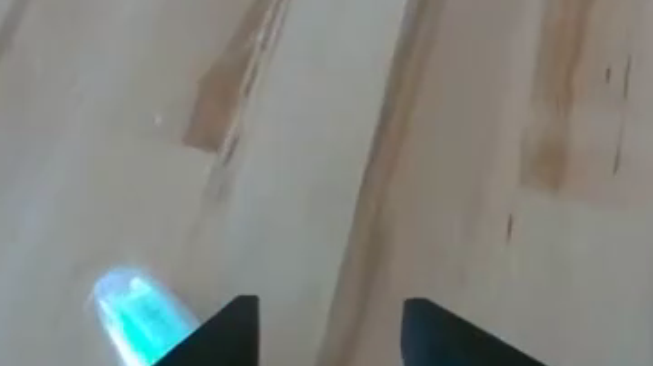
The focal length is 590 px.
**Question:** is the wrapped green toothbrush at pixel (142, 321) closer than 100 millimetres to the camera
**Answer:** no

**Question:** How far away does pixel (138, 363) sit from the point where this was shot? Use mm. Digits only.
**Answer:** 152

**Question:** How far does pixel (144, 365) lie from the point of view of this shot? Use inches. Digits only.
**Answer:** 5.9

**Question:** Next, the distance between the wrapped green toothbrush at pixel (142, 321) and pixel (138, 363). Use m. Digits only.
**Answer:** 0.011

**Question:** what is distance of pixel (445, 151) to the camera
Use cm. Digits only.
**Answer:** 18.4

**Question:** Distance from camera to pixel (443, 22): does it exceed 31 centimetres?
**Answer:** no

